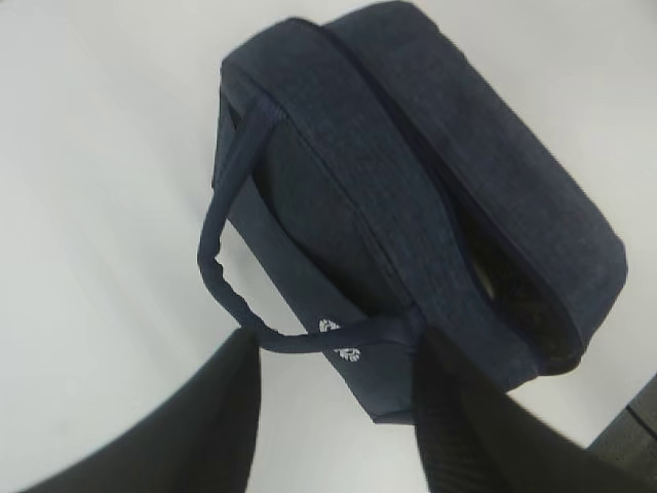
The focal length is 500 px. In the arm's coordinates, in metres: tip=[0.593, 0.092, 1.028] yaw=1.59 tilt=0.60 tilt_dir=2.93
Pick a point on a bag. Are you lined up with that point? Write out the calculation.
Bag: at (411, 185)
Going straight down, the gripper lands at: (277, 348)
Offset right in the image: about 0.041 m
Offset up in the image: about 0.068 m
Image right, in the arm's axes = (cos(yaw), sin(yaw)) = (cos(1.59), sin(1.59)) = (-0.019, 1.000)
Image up, in the arm's axes = (-sin(yaw), cos(yaw)) = (-1.000, -0.019)
Move = offset right * image right + offset up * image up = 0.041 * (-0.019, 1.000) + 0.068 * (-1.000, -0.019) = (-0.069, 0.040) m
Target = tip + move = (0.593, 0.092) + (-0.069, 0.040) = (0.524, 0.132) m
Distance to move = sqrt((-0.069)^2 + 0.040^2) = 0.080 m
Lined up (within 0.02 m)? 0.080 >= 0.02, so no
